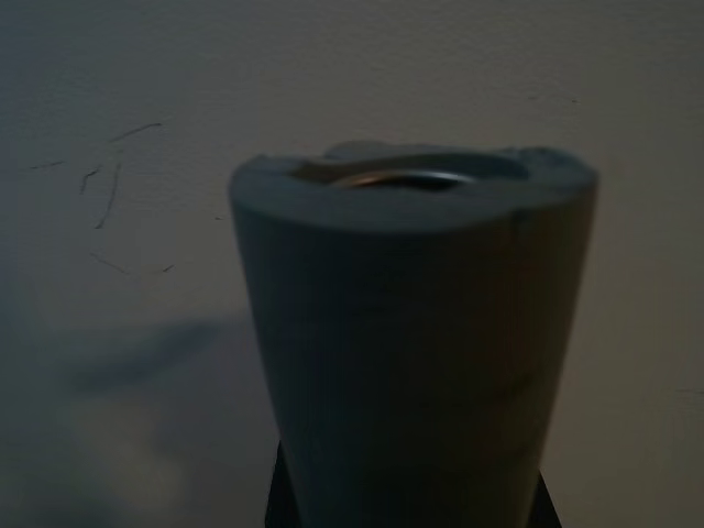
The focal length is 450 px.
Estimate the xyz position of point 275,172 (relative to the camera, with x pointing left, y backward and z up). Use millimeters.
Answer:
(18, -102, 20)

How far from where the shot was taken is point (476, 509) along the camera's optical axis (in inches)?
3.42

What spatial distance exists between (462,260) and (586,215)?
45 mm

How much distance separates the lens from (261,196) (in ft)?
0.339

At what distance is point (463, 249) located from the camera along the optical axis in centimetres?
11.9

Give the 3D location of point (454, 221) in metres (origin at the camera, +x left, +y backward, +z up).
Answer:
(-0.027, -0.118, 0.010)

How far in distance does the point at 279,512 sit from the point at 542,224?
0.098 meters

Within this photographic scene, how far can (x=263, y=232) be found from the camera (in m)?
0.113

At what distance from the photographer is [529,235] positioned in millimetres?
126

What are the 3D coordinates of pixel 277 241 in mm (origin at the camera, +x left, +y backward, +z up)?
(19, -115, 4)

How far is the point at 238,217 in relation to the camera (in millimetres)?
111

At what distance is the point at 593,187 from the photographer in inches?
4.95

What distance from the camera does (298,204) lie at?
0.109 metres

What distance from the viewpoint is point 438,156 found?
11.0 cm
